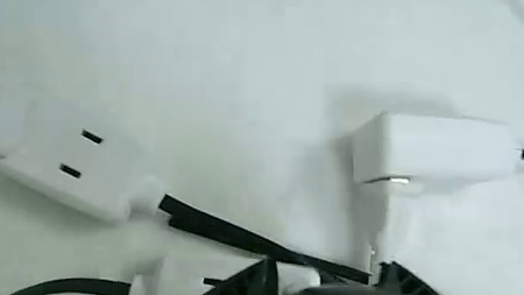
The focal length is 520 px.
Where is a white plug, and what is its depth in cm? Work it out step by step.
Pixel: (43, 141)
Opposite edges: (17, 179), (56, 101)
Size in the image = √((56 − 17)² + (179 − 101)²) = 87 px
Actual size ≈ 2.7 cm
Distance from the camera = focal length × actual size ÷ size in the image = 520 × 2.7 ÷ 87 = 16.1 cm
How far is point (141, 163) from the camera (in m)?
0.169
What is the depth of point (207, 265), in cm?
17.3
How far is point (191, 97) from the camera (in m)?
0.188
